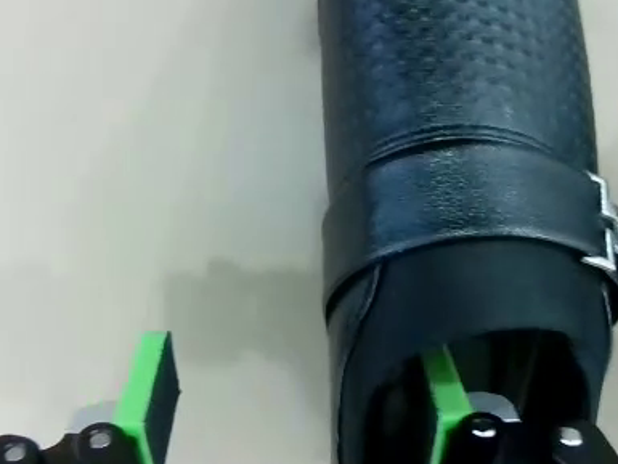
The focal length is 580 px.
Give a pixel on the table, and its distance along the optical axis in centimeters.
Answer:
(8, 32), 18.7 centimeters

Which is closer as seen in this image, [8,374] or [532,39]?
[532,39]

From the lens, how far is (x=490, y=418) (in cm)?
10.2

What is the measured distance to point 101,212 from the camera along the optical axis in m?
0.202

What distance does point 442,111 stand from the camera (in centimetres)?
12.4

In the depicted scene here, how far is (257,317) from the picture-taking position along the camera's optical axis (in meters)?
0.211

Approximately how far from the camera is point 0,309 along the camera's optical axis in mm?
212

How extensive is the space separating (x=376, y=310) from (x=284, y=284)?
0.095 m

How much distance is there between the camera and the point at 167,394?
0.425ft

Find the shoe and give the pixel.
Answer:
[451, 50]

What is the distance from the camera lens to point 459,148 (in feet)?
0.392

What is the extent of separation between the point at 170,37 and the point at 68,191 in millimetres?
68

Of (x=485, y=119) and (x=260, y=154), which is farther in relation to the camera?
(x=260, y=154)

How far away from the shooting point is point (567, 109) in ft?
0.434

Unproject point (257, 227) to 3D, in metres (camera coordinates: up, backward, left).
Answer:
(0.002, -0.203, 0.018)

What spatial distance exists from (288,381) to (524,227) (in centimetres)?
13.0

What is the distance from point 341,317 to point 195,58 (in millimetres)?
112

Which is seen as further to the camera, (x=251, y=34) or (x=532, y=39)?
(x=251, y=34)

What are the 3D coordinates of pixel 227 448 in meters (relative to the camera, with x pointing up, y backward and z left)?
(-0.088, -0.224, 0.032)
